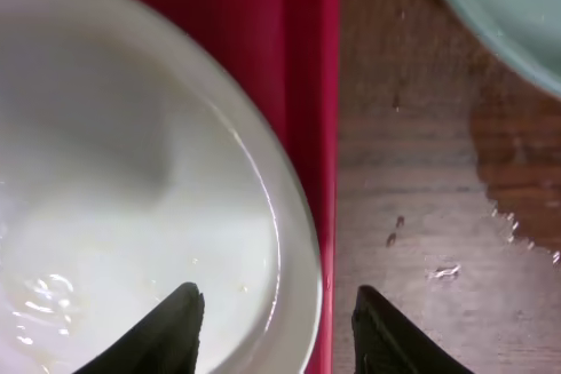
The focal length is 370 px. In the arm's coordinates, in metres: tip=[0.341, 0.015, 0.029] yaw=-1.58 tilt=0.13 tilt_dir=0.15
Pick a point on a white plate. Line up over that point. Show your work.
White plate: at (119, 195)
Going straight down, the gripper lands at: (277, 236)
Error right in the image ≈ -0.056 m
Error up in the image ≈ 0.012 m
Image right, in the arm's axes = (cos(yaw), sin(yaw)) = (cos(-1.58), sin(-1.58)) = (-0.009, -1.000)
Image up, in the arm's axes = (-sin(yaw), cos(yaw)) = (1.000, -0.009)
Move = error right × image right + error up × image up = -0.056 × (-0.009, -1.000) + 0.012 × (1.000, -0.009) = (0.013, 0.056) m
New position = tip + move = (0.341, 0.015) + (0.013, 0.056) = (0.354, 0.071) m
Length of the move = √(0.013² + 0.056²) = 0.057 m
Lined up before the move (within 0.02 m)? 0.057 ≥ 0.02, so no
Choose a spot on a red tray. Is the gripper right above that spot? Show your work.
Red tray: at (257, 9)
Going straight down, the gripper lands at: (277, 236)
Error right in the image ≈ -0.008 m
Error up in the image ≈ 0.073 m
Image right, in the arm's axes = (cos(yaw), sin(yaw)) = (cos(-1.58), sin(-1.58)) = (-0.009, -1.000)
Image up, in the arm's axes = (-sin(yaw), cos(yaw)) = (1.000, -0.009)
Move = error right × image right + error up × image up = -0.008 × (-0.009, -1.000) + 0.073 × (1.000, -0.009) = (0.073, 0.007) m
New position = tip + move = (0.341, 0.015) + (0.073, 0.007) = (0.414, 0.022) m
Length of the move = √(0.073² + 0.007²) = 0.073 m
Lined up (within 0.02 m)? 0.073 ≥ 0.02, so no
